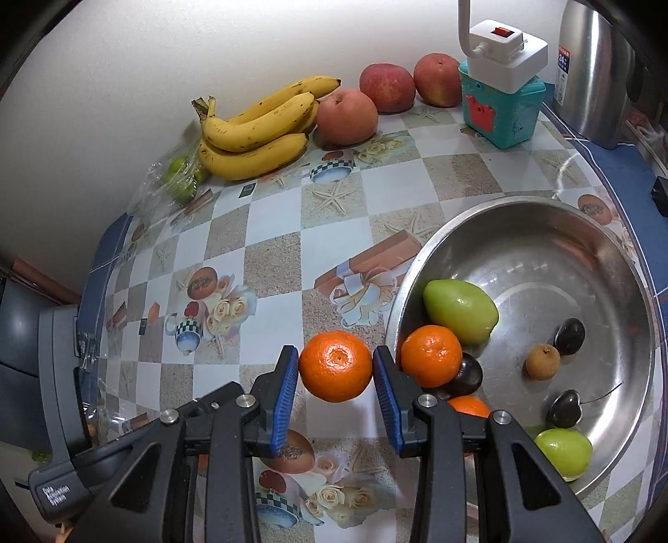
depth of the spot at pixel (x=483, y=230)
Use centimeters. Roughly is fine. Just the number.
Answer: 17
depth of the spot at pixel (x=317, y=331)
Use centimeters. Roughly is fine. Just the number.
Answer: 21
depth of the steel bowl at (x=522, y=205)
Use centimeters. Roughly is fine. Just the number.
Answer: 15
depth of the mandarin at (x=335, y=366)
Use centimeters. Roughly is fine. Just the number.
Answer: 11
